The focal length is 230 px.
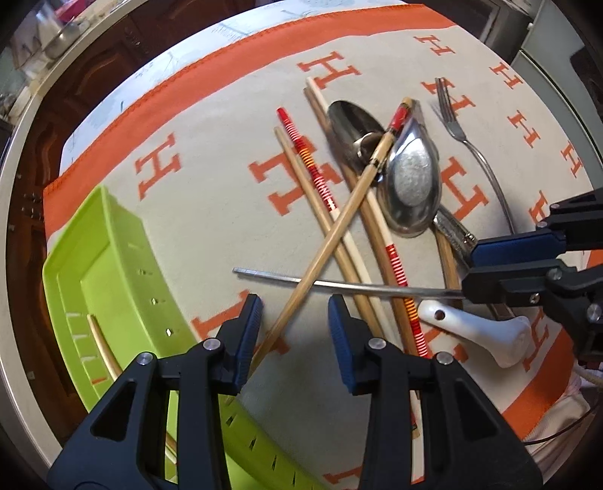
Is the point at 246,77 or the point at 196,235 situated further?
the point at 246,77

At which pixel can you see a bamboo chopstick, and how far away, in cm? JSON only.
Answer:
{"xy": [328, 245], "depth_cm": 12.7}

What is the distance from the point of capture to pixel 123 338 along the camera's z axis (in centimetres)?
13.2

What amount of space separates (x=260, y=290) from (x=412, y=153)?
0.400ft

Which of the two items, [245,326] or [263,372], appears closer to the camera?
[245,326]

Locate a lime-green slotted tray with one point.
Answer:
(112, 264)

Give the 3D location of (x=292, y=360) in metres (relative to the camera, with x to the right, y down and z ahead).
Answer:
(-0.002, 0.073, 0.123)

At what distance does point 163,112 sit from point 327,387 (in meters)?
0.269

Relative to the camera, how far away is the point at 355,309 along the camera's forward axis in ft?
0.413

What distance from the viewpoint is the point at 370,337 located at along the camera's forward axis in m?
0.082

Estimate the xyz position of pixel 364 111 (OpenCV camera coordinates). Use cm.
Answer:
(4.6, -8.3, 13.3)

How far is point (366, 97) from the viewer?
0.158 meters

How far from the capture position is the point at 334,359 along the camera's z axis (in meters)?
0.121

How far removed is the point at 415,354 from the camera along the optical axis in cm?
11.2

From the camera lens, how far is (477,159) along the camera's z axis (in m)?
0.136

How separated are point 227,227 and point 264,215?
25mm

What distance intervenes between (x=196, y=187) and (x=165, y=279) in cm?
6.9

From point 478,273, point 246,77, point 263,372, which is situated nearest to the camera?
point 478,273

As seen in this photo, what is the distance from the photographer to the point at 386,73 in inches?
6.42
